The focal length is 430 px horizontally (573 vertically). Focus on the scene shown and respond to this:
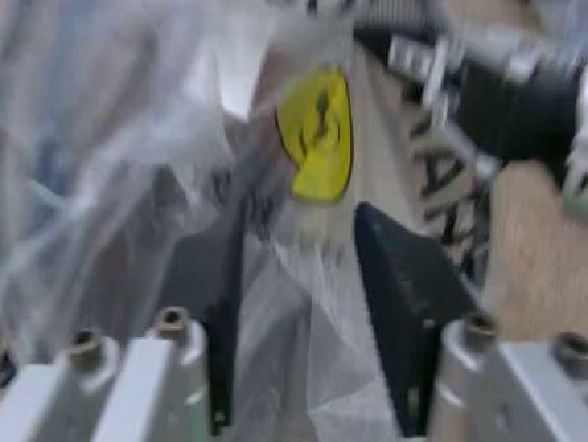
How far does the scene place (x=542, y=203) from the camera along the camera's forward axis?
68.2 centimetres

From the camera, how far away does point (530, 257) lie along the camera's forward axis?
2.096 ft

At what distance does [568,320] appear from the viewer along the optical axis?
0.597 metres

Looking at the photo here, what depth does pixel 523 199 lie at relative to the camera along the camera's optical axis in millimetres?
685

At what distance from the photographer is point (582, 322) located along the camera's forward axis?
598 millimetres

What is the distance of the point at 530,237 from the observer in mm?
654

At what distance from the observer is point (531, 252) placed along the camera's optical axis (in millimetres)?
643

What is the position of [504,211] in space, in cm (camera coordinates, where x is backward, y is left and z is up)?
(-67.5, -32.0, 1.1)

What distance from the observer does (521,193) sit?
688 mm
